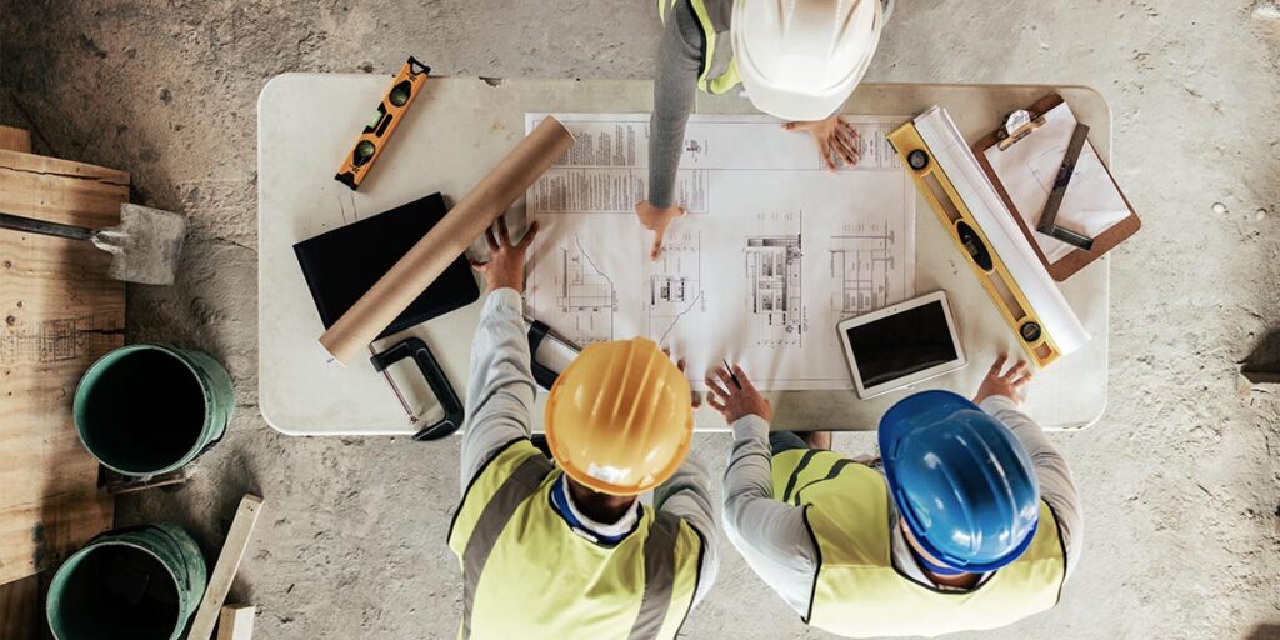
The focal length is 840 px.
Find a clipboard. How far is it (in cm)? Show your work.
Pixel: (1023, 216)
Edges: (1003, 126), (1096, 259)
Apparent span = √((1096 - 1003)² + (259 - 126)²) = 162 px
True span ≈ 33.5 cm
Distance from the camera = focal length × true span / apparent span = 840 × 33.5 / 162 = 173.7 cm
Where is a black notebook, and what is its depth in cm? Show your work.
Pixel: (376, 256)
Edges: (299, 263), (470, 268)
Apparent span = √((470 - 299)² + (268 - 263)²) = 171 px
True span ≈ 34.9 cm
Distance from the camera = focal length × true span / apparent span = 840 × 34.9 / 171 = 171.4 cm
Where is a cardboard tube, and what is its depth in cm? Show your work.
Pixel: (445, 241)
Edges: (330, 354), (564, 125)
Apparent span = √((564 - 330)² + (354 - 125)²) = 327 px
True span ≈ 63.8 cm
Distance from the camera = focal length × true span / apparent span = 840 × 63.8 / 327 = 163.9 cm
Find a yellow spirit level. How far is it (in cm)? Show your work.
Pixel: (989, 236)
Edges: (914, 119), (1063, 355)
Apparent span = √((1063 - 914)² + (355 - 119)²) = 279 px
True span ≈ 57.2 cm
Distance from the camera = focal length × true span / apparent span = 840 × 57.2 / 279 = 172.2 cm
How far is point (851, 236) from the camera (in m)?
1.738
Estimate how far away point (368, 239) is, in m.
1.710
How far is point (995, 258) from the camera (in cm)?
171.6
